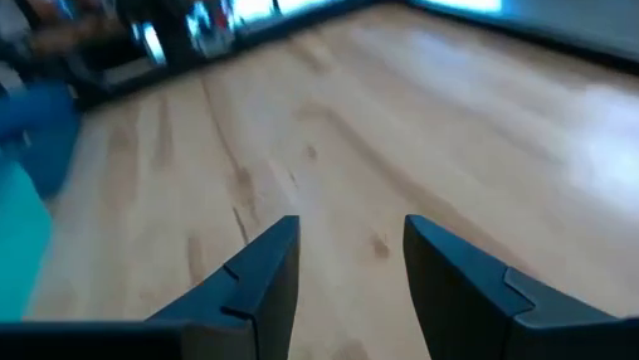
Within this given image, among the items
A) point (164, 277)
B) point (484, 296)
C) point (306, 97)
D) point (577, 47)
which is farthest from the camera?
point (306, 97)

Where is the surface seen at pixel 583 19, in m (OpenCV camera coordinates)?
(1.662, -1.011, 2.527)

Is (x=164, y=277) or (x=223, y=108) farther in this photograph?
(x=223, y=108)

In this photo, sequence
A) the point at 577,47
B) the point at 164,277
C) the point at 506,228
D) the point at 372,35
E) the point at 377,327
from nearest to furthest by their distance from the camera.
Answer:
the point at 377,327 < the point at 506,228 < the point at 164,277 < the point at 577,47 < the point at 372,35

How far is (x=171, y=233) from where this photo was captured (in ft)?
1.11

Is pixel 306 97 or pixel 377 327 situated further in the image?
pixel 306 97

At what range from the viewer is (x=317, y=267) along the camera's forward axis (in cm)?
27.1

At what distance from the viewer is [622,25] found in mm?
2333

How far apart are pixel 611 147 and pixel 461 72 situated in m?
0.19

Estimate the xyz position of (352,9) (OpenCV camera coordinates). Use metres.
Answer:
(0.061, -0.310, 0.737)

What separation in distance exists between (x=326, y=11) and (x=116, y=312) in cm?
61.4

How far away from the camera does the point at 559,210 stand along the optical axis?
0.850ft

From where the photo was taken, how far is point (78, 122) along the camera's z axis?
60.5 cm

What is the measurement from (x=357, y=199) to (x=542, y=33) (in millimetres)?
307

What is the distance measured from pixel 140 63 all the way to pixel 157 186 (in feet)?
1.23

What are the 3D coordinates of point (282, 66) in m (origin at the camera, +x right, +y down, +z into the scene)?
(-0.054, -0.167, 0.599)

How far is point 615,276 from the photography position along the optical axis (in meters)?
0.21

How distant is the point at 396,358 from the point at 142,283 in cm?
19.1

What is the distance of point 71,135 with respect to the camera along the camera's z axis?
551 millimetres

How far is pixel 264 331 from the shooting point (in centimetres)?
6.3

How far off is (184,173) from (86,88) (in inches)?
13.76

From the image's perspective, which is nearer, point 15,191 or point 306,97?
point 15,191

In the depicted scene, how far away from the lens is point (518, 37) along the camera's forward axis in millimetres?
473
